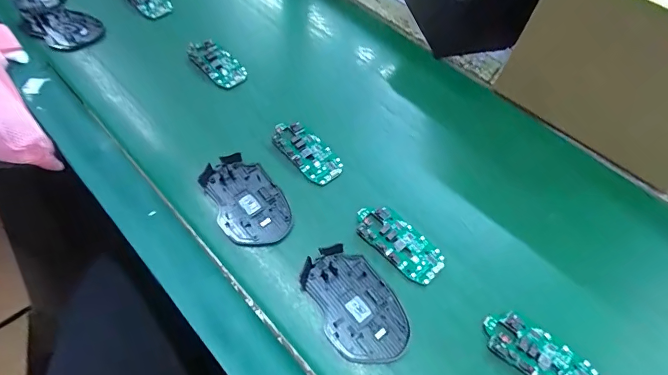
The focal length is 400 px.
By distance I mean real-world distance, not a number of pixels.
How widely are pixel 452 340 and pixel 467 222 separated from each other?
0.660ft

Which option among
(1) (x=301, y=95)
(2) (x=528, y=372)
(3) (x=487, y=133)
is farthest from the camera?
(1) (x=301, y=95)

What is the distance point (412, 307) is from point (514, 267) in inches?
8.31

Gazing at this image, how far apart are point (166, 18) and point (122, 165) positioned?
0.269 meters

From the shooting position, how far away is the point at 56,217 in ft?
2.492

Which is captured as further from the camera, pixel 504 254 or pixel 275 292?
pixel 504 254

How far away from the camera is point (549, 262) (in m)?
0.519

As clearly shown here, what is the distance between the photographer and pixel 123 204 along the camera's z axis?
42.5 centimetres

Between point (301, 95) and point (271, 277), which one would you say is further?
point (301, 95)

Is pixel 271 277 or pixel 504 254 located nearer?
pixel 271 277

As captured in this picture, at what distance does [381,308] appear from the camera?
0.380 m

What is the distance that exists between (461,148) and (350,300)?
256 millimetres

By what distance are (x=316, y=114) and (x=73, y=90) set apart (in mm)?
453

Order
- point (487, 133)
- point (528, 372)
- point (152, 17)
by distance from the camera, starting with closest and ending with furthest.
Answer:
1. point (528, 372)
2. point (487, 133)
3. point (152, 17)

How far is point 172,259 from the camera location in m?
0.398

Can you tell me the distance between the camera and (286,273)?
1.284 feet

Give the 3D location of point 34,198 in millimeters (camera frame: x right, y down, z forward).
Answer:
(-571, 22, 742)

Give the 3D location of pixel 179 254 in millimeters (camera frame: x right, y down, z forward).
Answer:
(-158, 68, 402)

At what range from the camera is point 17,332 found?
2.245 ft

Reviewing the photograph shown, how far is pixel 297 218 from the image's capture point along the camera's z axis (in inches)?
16.84

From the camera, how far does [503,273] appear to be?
52.5cm

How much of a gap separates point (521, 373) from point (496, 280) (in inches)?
7.15

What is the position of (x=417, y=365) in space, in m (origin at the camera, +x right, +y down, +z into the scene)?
(0.073, 0.156, 0.355)
